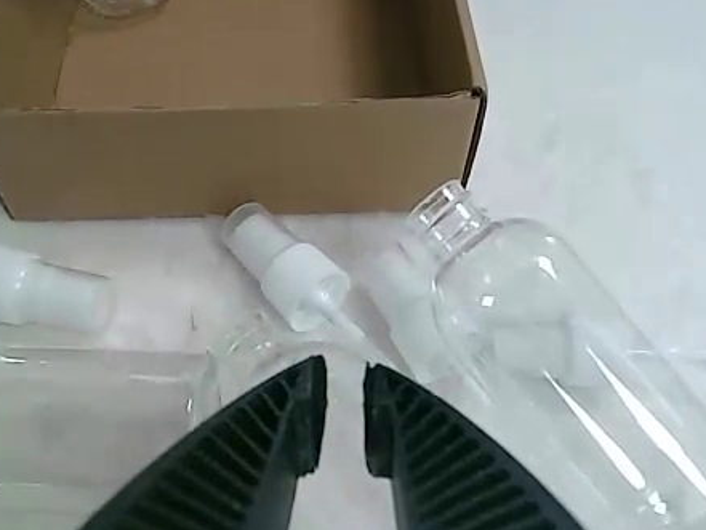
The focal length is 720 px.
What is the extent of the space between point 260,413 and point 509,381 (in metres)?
0.125

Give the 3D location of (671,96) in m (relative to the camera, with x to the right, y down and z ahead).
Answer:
(0.140, -0.074, 0.316)

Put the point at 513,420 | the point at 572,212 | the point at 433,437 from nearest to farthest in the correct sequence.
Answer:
the point at 433,437 < the point at 513,420 < the point at 572,212

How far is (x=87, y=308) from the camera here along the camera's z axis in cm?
22.9

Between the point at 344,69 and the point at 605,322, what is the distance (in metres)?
0.154

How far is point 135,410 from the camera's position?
215 millimetres

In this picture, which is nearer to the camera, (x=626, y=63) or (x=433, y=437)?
(x=433, y=437)

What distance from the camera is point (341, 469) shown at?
20.7 centimetres

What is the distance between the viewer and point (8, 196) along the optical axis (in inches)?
9.53

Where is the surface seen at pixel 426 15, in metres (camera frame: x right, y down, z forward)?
(0.030, -0.101, 0.296)

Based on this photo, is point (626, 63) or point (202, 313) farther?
point (626, 63)

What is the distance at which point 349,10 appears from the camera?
33.4cm

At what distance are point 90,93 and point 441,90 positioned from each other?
0.140m

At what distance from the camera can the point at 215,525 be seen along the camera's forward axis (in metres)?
0.092

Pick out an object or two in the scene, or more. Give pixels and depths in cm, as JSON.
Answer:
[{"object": "open-necked bottle", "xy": [585, 372], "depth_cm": 23.1}, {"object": "box floor", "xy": [264, 29], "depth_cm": 32.5}]

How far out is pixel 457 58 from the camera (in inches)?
9.71

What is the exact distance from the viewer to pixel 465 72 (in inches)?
9.29

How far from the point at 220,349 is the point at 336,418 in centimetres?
4.4
